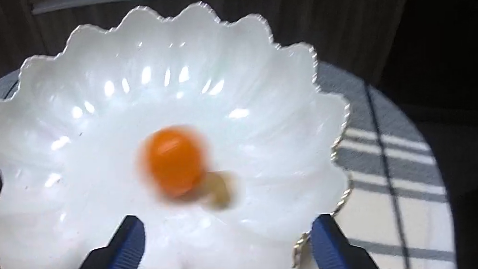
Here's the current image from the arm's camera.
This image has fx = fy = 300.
What's the z-distance of the small fruit @ (173, 155) from the camera?
The range from the camera to the small fruit @ (173, 155) is 18.7 cm.
What's the z-distance of the white scalloped bowl @ (66, 140) from the camera?
The range from the camera to the white scalloped bowl @ (66, 140) is 24.7 cm.
width of the small fruit @ (173, 155)?
The small fruit @ (173, 155) has a width of 4.1 cm.
